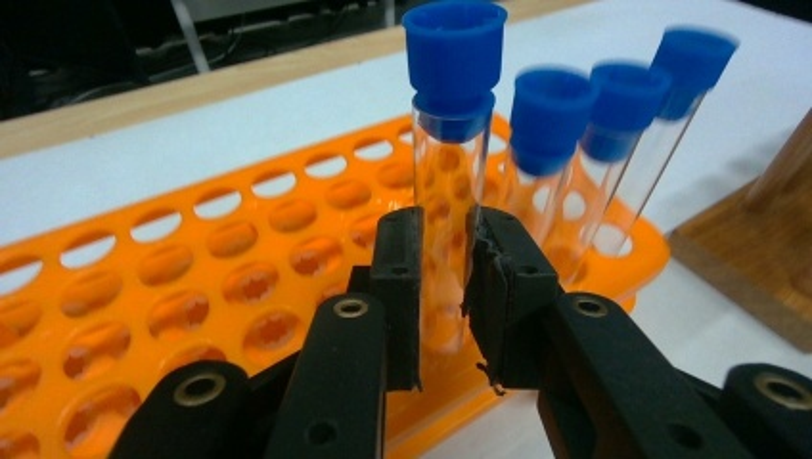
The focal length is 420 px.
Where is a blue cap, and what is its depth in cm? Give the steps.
Location: (554, 96)
Opposite edges: (544, 174), (558, 70)
Apparent size = √((558 − 544)² + (174 − 70)²) = 105 px
Physical size ≈ 2.2 cm
Distance from the camera = focal length × physical size / apparent size = 420 × 2.2 / 105 = 8.8 cm
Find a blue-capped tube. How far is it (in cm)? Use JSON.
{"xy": [632, 85], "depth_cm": 8.8}
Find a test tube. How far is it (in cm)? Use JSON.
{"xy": [454, 29], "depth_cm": 5.7}
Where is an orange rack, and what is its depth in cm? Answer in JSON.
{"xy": [190, 278], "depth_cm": 13.5}
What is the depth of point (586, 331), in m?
0.064
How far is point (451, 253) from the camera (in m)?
0.078
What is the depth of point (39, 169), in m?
0.252
